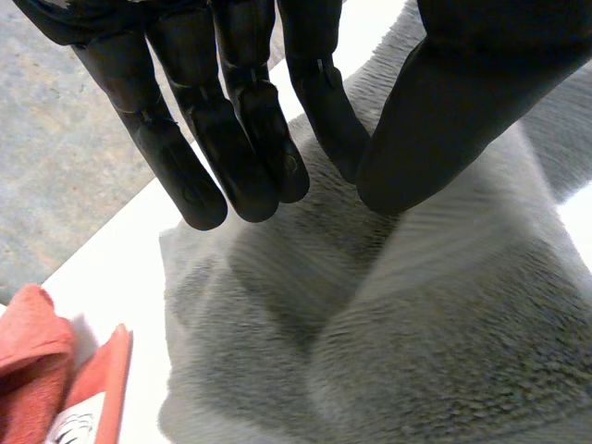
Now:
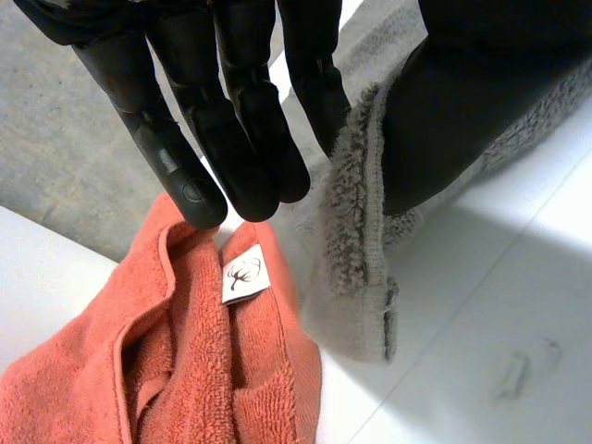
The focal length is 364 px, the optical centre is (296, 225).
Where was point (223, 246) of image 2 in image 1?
[79, 369]
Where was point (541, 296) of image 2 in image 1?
out of view
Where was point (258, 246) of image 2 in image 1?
[102, 395]
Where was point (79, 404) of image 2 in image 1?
out of view
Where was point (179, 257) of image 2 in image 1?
[8, 393]
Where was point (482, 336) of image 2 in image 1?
out of view
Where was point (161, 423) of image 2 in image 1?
out of view
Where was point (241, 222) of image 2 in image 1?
[111, 337]
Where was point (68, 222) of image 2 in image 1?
out of view
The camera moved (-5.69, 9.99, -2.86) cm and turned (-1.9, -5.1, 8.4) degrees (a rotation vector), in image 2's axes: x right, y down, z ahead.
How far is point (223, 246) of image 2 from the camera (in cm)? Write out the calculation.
Match in image 1: (79, 369)
Lens distortion: small
Corrected for the turn = (79, 369) rotated by (1.9, 5.1, -8.4) degrees = (144, 375)
Parallax in y = 375 − 246 = 129 px
Pixels from centre = 375 − 225 = 150 px
Depth = (focal length × move down − pixels from centre × move ahead) / parallax = (364 × 9.99 − 150 × (-2.86)) / 129 = (3636.36 − (-429)) / 129 = 4065.36 / 129 = 31.5 cm
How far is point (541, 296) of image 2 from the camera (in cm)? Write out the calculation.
Match in image 1: out of view, so can't triangulate
Estimated depth ≈ 12.1 cm
